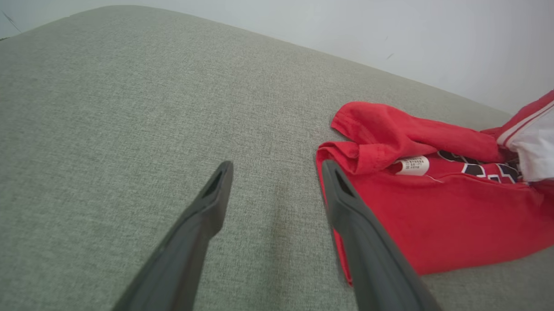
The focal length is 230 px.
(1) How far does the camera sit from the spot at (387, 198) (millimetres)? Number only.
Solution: 167
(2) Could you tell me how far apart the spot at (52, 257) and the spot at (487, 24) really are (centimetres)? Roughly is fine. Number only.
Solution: 82
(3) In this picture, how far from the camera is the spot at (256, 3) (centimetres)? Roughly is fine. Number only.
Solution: 49
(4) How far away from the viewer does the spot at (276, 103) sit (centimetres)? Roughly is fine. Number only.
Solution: 21
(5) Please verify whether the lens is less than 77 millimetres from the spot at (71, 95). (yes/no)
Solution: No.
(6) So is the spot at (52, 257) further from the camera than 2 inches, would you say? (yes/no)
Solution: Yes.
